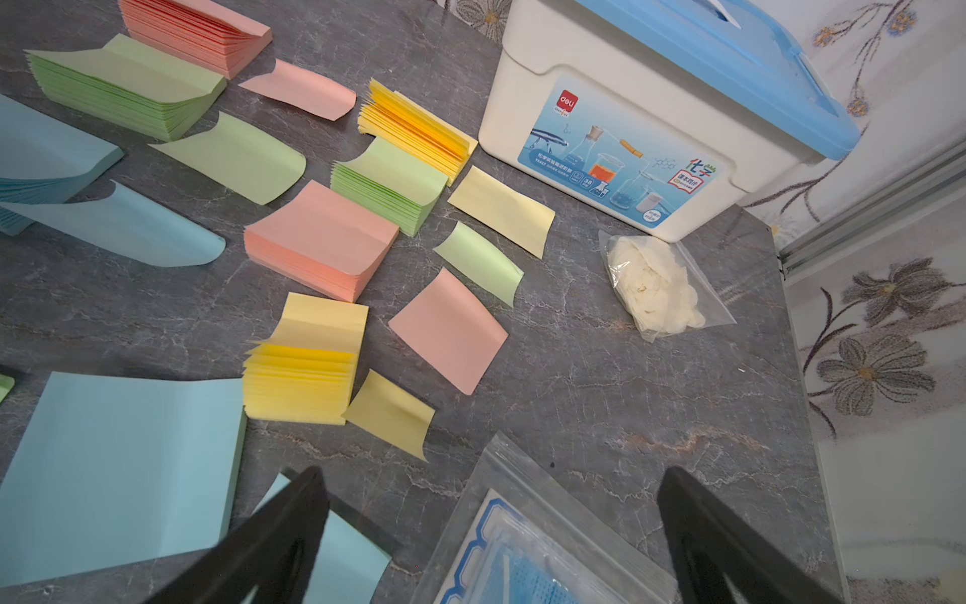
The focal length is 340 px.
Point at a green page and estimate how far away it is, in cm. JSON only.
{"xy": [474, 256], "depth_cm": 31.9}
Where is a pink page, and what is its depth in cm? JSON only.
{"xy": [444, 323], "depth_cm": 27.4}
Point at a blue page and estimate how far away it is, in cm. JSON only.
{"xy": [118, 483], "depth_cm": 16.3}
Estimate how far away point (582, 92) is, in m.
0.304
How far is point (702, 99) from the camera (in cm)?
28.8
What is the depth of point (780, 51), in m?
0.354
